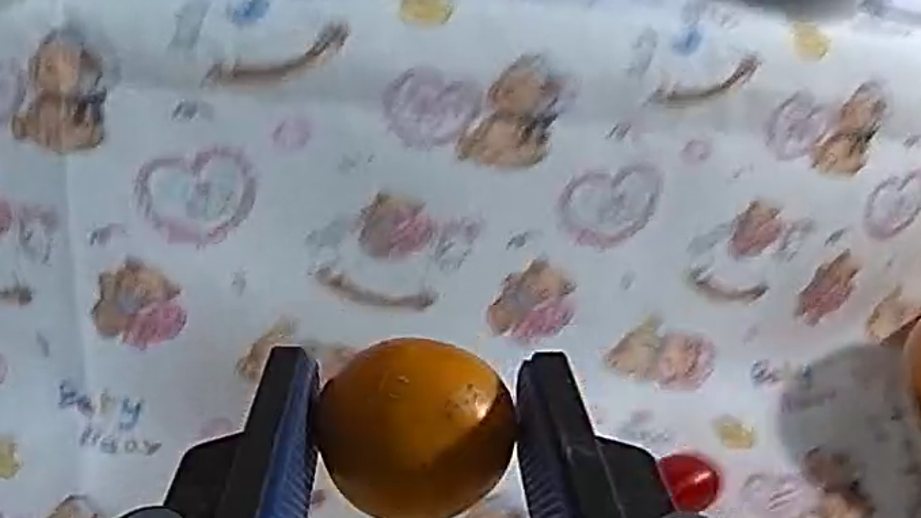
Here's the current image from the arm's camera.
Judged by distance to the camera, the small orange fruit at 415,425 versus the red cherry tomato at 695,480 is closer.
From the camera's view, relative to the red cherry tomato at 695,480, the small orange fruit at 415,425 is on the left.
